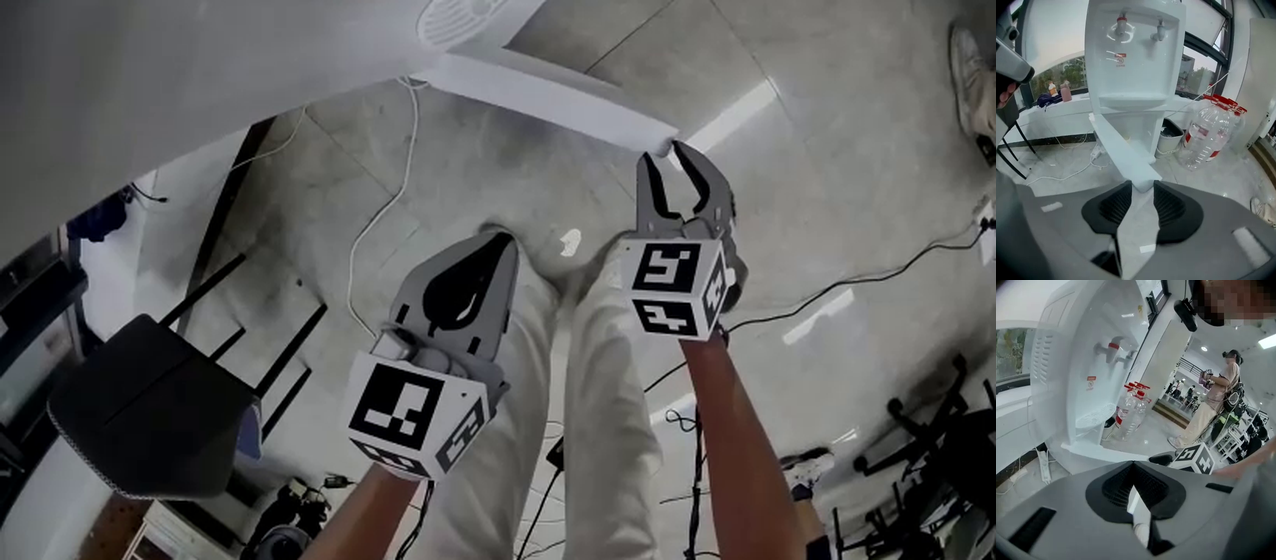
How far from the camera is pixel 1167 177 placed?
49.2 centimetres

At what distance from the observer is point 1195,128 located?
16.19 inches

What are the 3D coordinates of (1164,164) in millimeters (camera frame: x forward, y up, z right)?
(563, -182, 207)

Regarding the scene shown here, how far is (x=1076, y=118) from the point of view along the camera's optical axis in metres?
0.562

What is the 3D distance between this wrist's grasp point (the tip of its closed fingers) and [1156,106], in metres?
0.259

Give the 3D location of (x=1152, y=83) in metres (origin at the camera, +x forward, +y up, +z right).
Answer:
(0.252, 0.199, 0.056)

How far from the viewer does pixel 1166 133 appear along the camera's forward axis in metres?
0.601

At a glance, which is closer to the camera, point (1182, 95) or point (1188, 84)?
point (1182, 95)

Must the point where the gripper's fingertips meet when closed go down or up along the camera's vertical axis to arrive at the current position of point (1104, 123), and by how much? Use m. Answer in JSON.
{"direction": "up", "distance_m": 0.095}

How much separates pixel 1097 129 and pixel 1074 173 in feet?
1.691

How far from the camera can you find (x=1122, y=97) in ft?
0.720

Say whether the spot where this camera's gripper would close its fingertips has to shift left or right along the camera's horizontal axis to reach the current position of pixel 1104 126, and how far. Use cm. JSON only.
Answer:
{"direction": "left", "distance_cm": 8.1}

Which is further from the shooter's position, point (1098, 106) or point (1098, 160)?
point (1098, 160)

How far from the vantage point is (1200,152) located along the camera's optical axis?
410mm

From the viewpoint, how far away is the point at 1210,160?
395mm

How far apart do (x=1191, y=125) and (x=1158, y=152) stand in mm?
278

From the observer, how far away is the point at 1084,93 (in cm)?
65.1

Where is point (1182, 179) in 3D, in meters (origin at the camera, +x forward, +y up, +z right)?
(0.474, -0.269, 0.307)

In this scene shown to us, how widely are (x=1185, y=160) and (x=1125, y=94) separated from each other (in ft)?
1.959

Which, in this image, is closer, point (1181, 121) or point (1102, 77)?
point (1102, 77)

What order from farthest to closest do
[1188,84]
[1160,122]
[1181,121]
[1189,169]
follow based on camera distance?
[1188,84]
[1181,121]
[1189,169]
[1160,122]

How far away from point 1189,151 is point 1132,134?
41.4 cm

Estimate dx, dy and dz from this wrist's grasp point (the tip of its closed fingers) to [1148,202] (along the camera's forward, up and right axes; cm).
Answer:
(27.7, -29.0, 6.4)

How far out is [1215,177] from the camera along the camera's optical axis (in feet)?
1.513

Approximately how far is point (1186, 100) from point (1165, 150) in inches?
20.67

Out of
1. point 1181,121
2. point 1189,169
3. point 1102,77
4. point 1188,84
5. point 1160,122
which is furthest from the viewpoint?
point 1188,84

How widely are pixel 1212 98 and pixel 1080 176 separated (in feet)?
3.221
